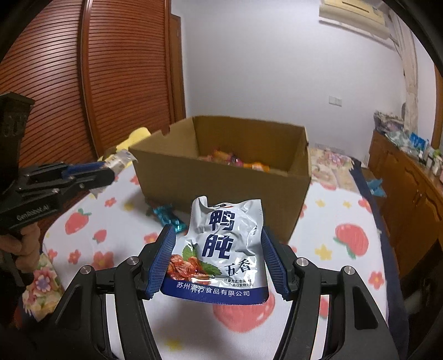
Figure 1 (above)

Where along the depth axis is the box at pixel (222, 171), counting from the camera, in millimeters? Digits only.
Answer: 217
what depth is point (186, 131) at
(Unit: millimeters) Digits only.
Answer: 438
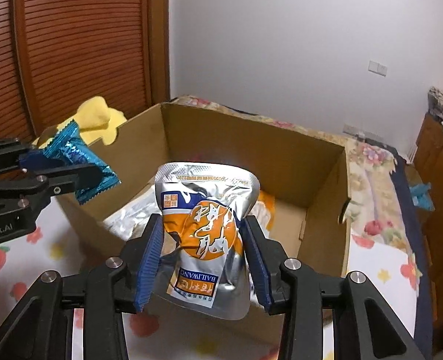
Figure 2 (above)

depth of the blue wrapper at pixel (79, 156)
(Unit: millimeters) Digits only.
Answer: 144
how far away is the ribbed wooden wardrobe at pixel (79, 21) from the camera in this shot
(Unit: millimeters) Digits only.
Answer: 609
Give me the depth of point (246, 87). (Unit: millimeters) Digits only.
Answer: 1949
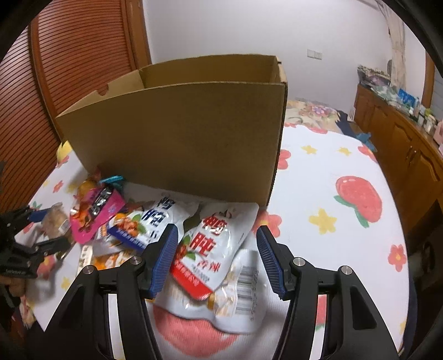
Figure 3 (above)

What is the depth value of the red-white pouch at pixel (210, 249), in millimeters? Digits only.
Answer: 128
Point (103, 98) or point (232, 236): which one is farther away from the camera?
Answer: point (103, 98)
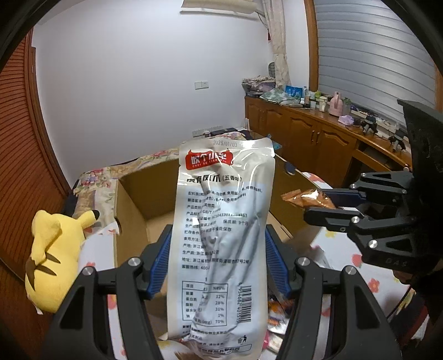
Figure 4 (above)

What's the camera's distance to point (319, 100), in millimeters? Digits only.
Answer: 1353
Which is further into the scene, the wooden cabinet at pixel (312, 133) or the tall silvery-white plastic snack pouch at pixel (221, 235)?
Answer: wooden cabinet
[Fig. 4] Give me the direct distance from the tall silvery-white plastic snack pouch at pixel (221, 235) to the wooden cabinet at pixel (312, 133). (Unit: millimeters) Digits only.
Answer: 1547
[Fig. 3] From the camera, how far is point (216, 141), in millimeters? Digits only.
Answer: 123
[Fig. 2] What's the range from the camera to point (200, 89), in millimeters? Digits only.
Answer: 2141
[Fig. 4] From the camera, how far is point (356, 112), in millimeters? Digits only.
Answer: 1103
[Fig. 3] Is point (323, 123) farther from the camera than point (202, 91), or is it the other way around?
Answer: point (323, 123)
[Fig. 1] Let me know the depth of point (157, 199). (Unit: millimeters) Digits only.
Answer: 334
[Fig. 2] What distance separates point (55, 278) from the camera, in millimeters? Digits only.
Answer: 62
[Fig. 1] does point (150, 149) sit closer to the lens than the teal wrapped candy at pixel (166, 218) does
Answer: no
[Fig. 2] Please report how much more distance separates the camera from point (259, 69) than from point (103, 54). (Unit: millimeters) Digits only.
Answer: 993
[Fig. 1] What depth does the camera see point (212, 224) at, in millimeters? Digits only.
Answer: 116
